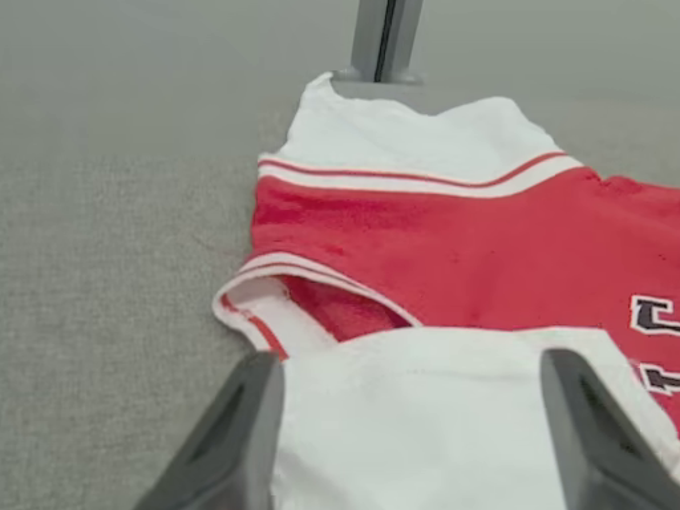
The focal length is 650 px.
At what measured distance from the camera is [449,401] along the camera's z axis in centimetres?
17.5

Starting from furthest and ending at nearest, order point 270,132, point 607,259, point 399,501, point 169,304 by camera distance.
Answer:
point 270,132 > point 607,259 > point 169,304 > point 399,501

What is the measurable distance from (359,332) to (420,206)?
8.3 centimetres

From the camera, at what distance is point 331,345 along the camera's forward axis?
20.0 centimetres

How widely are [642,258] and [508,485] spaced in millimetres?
148

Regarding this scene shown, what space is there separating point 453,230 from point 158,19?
493 millimetres

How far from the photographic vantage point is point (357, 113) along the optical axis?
347 mm

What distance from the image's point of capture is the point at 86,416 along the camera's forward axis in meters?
0.18

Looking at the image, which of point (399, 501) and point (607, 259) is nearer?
point (399, 501)

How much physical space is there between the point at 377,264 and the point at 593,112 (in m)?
0.26

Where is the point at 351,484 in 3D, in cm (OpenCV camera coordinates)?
(0.3, 5.4, 14.9)

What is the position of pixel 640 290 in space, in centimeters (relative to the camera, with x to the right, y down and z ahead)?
(12.1, 1.3, 24.8)

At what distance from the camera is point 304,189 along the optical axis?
256 mm

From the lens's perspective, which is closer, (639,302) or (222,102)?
(639,302)

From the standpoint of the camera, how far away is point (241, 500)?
0.08 meters

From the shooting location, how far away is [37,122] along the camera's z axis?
1.002 feet

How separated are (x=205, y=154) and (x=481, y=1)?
50.8 cm

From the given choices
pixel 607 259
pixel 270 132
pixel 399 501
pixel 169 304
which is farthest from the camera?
pixel 270 132

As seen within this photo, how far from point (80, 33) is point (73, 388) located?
54.6 centimetres

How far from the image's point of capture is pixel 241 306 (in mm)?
214

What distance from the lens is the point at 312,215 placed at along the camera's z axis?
256 mm

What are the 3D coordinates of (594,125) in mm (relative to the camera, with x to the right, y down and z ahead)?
(164, -84, 409)

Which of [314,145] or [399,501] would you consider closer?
[399,501]
